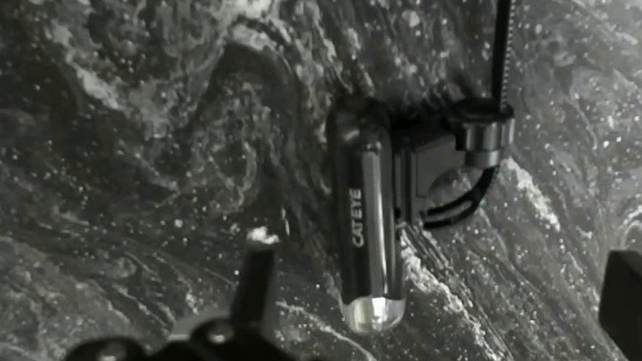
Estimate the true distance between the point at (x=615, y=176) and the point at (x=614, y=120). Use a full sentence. The point at (x=614, y=120) lies at a distance from the point at (x=615, y=176) of about 0.022 metres.
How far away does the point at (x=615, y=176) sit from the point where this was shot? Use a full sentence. The distance from the camera to the point at (x=615, y=176) is 0.216 metres.
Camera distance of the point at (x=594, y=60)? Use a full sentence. Measured from the camera, the point at (x=594, y=60) is 0.197 metres away.
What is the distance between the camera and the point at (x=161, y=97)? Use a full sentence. Along the camera's viewing axis, the point at (x=161, y=97) is 0.219 metres out.
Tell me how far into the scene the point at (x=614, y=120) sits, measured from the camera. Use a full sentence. Measured from the camera, the point at (x=614, y=120) is 0.206 metres away.
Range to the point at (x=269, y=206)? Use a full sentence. The distance between the lens and the point at (x=269, y=206) is 0.237 metres.
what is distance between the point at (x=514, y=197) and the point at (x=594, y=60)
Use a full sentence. A straight line from the point at (x=514, y=197) to the point at (x=594, y=60) would be 0.055 metres long.
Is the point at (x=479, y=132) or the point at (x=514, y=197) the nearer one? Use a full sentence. Looking at the point at (x=479, y=132) and the point at (x=514, y=197), what sits nearer the lens is the point at (x=479, y=132).
